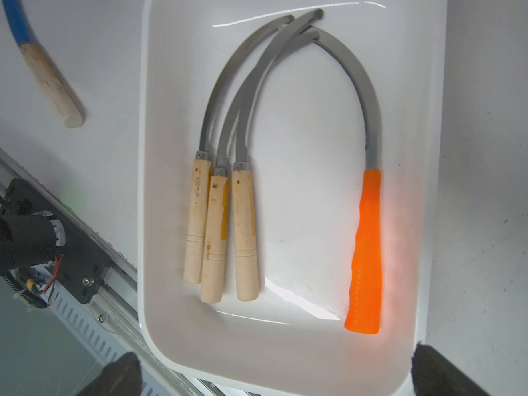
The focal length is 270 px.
Suppose the robot wants the orange-handled sickle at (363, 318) to leave its view as fast as possible. Should it rotate the camera right or left? -> Left.
Would a leftward sideways sweep of the gripper, in the camera's view, be the direction that could clip the orange-handled sickle? -> No.
